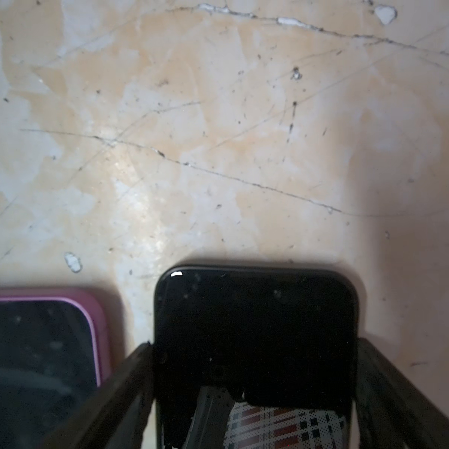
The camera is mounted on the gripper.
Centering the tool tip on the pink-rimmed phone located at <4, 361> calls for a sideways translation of 9 cm to the left.
